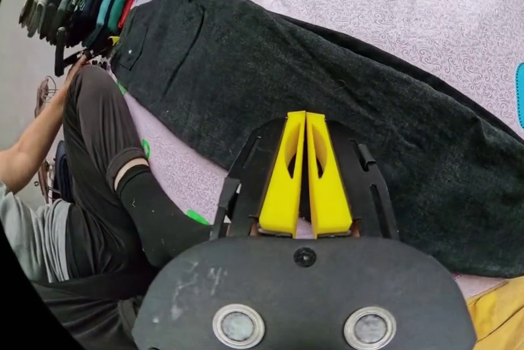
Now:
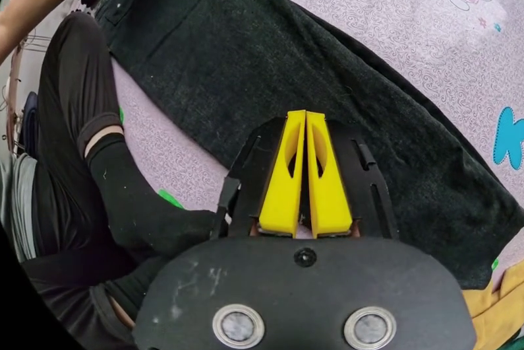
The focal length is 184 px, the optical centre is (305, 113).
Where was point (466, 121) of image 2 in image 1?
[478, 88]
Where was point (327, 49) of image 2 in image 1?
[313, 49]
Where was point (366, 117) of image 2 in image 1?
[365, 106]
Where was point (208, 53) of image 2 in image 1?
[211, 78]
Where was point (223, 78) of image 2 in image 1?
[226, 98]
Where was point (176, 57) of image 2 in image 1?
[185, 87]
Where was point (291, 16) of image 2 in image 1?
[275, 26]
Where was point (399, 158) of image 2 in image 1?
[410, 143]
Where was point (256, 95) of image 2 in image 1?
[257, 107]
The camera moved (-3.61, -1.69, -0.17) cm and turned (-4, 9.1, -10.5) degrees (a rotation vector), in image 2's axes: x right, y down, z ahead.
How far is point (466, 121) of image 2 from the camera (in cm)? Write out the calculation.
Match in image 1: (478, 88)
Lens distortion: too large to triangulate
Estimated depth ~ 19.6 cm
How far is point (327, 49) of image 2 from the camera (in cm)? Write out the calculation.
Match in image 1: (313, 49)
Lens distortion: small
Without the rotation = (313, 49) rotated by (4, -9.1, 10.5) degrees = (297, 34)
Parallax in x = 297 - 327 = -30 px
Pixels from centre = 297 - 305 = -8 px
Depth = (focal length * move right - pixels from centre * move ahead) / parallax = (184 * (-3.61) - (-8) * (-0.17)) / (-30) = (-664.24 - 1.36) / (-30) = -665.6 / (-30) = 22.2 cm
